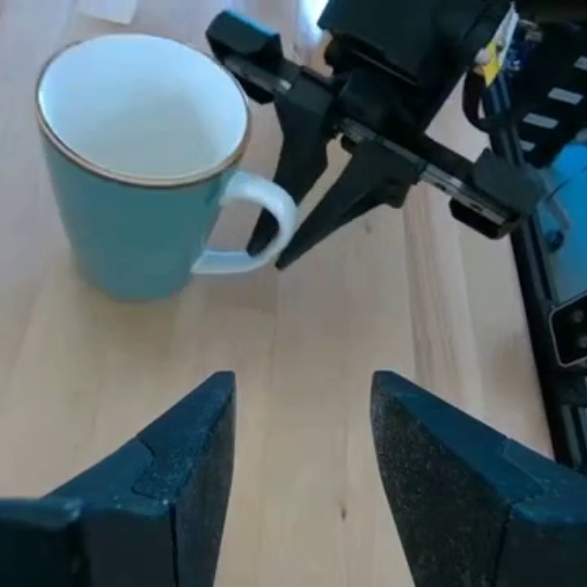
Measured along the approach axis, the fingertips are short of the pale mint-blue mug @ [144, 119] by 14.5 centimetres.
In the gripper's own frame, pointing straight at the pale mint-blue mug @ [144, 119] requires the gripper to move up.
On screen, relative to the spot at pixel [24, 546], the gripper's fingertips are higher.
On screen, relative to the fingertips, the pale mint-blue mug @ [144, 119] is higher.
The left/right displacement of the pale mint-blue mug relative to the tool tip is 5.8 centimetres left.
